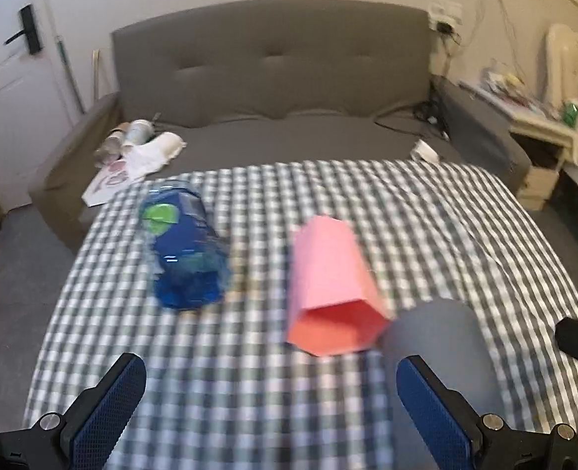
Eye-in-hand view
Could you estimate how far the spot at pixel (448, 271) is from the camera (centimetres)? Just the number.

26.0

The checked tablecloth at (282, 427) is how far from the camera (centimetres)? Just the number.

17.3

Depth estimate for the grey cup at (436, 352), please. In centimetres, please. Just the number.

14.9

